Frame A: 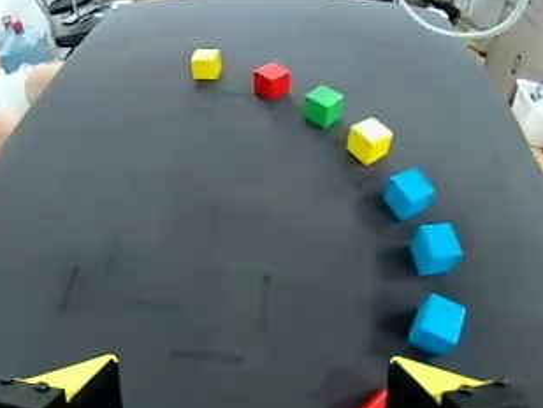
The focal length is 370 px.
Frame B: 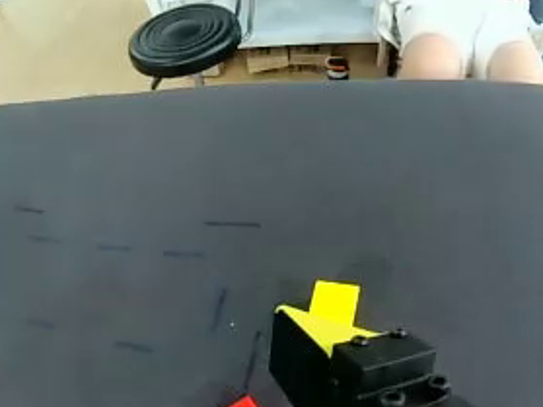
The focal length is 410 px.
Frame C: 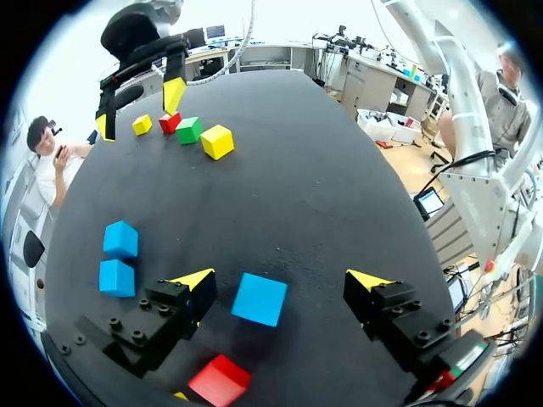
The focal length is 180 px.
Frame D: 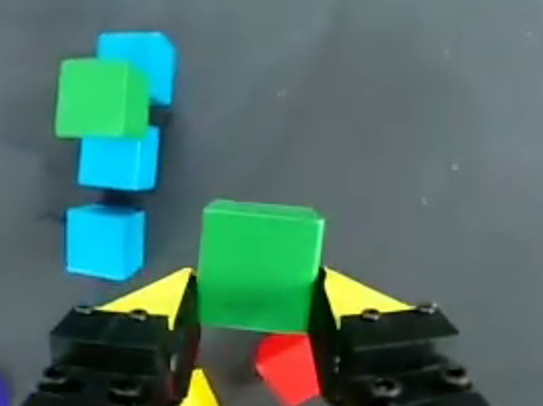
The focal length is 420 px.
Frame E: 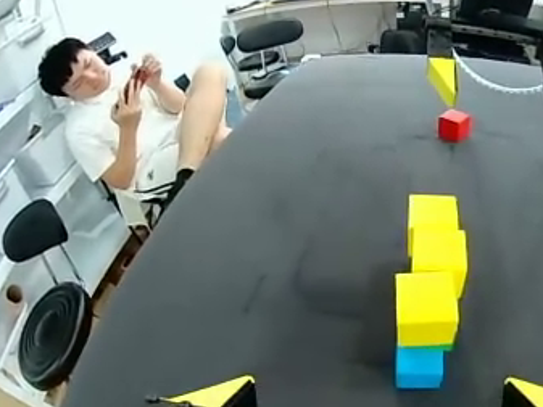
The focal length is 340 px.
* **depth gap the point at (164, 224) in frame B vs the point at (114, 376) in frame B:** 8.0 cm
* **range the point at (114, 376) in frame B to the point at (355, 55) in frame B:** 157.0 cm
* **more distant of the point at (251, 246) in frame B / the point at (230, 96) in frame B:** the point at (230, 96) in frame B
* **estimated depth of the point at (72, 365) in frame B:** 27.3 cm
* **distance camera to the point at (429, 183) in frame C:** 38.0 cm
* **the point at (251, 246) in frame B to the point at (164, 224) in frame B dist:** 8.1 cm
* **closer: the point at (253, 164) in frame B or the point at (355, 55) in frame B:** the point at (253, 164) in frame B
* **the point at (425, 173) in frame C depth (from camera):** 135.8 cm
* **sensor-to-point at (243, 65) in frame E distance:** 231.7 cm
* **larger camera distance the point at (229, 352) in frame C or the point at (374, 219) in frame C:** the point at (374, 219) in frame C
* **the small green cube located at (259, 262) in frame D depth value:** 10.5 cm
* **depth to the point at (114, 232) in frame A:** 30.8 cm
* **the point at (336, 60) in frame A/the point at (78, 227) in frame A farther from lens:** the point at (336, 60) in frame A
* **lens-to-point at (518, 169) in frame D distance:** 20.7 cm
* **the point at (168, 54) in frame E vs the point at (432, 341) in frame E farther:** the point at (168, 54) in frame E
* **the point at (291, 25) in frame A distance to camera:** 56.0 cm
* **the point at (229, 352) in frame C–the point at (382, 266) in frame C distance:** 15.6 cm
